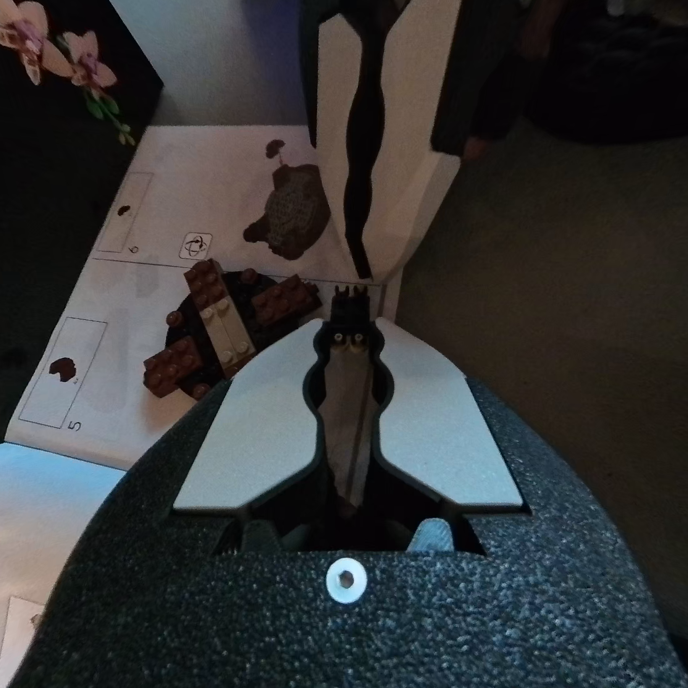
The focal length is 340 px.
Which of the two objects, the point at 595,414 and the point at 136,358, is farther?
the point at 136,358

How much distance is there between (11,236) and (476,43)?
20.0 centimetres

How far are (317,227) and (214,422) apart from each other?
121mm

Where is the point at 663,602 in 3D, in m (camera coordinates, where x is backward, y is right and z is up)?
(-0.106, 0.102, -0.083)

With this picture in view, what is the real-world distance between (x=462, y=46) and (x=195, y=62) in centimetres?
22.1

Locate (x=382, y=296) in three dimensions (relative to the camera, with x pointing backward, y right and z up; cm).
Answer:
(-15.5, 1.8, 2.1)

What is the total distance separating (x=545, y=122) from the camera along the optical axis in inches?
6.46

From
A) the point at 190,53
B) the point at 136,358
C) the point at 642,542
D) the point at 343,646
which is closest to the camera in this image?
the point at 343,646

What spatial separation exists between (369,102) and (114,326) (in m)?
0.16

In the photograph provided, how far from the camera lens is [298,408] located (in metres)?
0.09

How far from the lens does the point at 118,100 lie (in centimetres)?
19.6

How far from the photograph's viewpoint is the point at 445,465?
7.0 centimetres

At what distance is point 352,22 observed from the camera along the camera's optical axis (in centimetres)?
11.5

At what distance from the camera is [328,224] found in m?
0.17

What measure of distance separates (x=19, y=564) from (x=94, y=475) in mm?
39

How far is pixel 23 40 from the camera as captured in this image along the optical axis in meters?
0.15

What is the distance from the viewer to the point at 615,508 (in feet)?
0.38

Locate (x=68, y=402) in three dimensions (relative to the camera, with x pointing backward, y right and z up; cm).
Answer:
(-16.5, -13.3, -2.9)

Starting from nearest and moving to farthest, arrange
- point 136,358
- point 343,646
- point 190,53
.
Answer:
point 343,646, point 136,358, point 190,53

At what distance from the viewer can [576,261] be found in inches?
5.71

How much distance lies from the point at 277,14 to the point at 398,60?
19.5 centimetres
